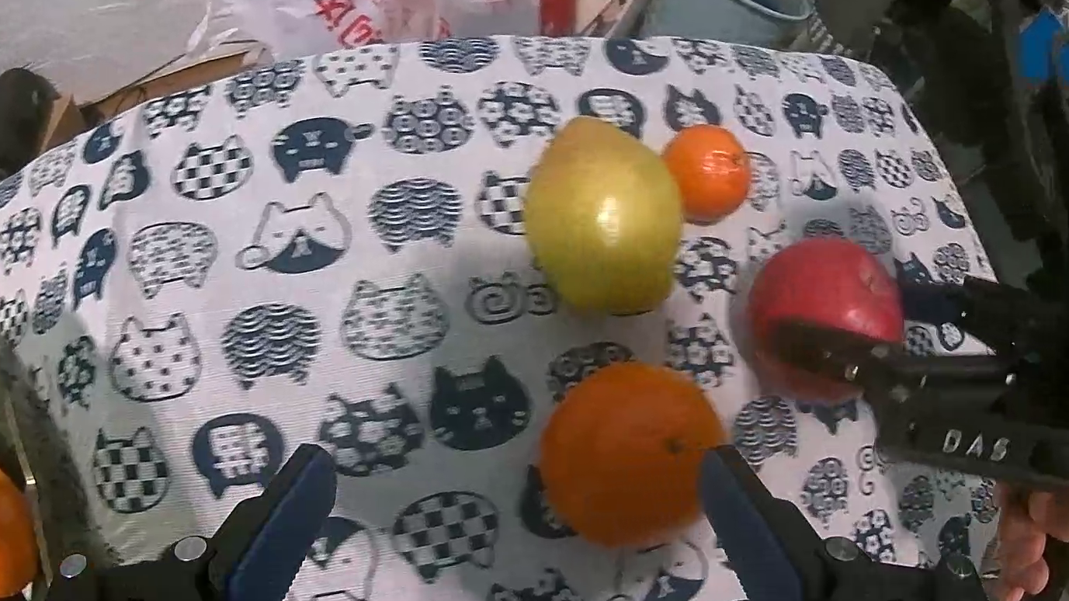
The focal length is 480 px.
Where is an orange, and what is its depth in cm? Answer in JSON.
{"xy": [627, 437], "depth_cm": 14.2}
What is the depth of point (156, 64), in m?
0.568
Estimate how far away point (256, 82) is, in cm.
19.5
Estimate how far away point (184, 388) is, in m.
0.154
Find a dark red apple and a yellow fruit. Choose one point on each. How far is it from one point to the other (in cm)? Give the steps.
Dark red apple: pixel (821, 279), depth ~ 15.8 cm
Yellow fruit: pixel (602, 217), depth ~ 16.4 cm
Offset in the image plane ~ 9.1 cm
Depth offset = 16.4 - 15.8 = 0.6 cm
Distance = sqrt(offset in the image plane**2 + depth offset**2) = sqrt(9.1**2 + 0.6**2) = 9.1 cm
